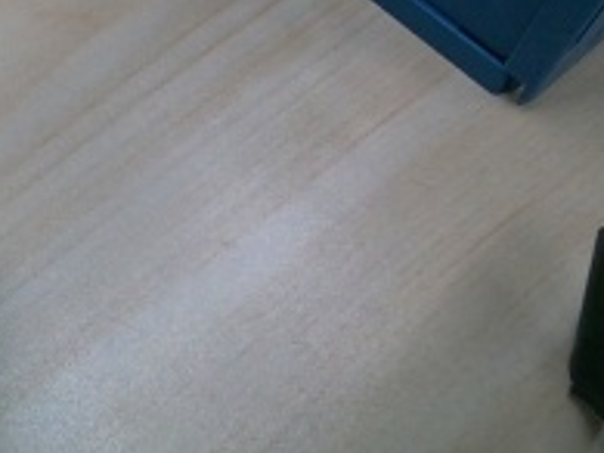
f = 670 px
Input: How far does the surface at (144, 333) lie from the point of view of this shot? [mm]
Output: The depth is 98 mm.
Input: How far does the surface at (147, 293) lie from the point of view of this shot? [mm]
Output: The depth is 101 mm.
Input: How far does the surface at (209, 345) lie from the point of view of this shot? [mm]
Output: The depth is 99 mm.
